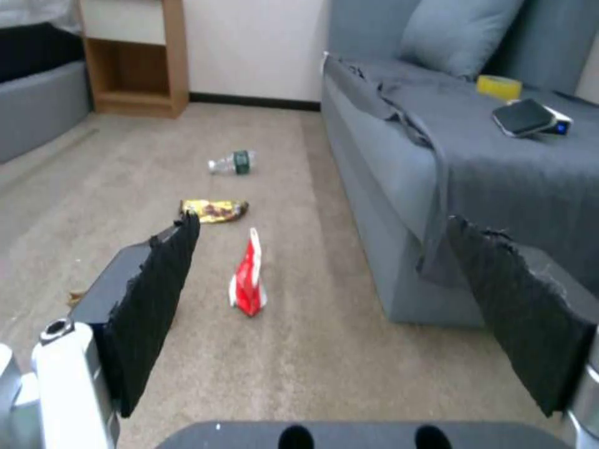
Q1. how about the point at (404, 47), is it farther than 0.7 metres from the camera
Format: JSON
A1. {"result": true}

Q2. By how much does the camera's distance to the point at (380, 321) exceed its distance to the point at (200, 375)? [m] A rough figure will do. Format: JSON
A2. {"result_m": 0.13}

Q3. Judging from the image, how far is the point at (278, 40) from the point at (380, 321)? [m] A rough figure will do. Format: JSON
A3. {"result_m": 1.55}

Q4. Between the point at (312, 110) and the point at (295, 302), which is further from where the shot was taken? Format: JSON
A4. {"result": "point at (312, 110)"}

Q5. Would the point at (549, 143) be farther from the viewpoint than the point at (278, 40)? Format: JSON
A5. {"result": false}

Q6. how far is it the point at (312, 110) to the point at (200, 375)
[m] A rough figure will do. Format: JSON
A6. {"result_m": 1.65}

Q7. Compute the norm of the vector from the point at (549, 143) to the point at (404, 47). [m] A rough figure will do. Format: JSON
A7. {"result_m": 1.15}

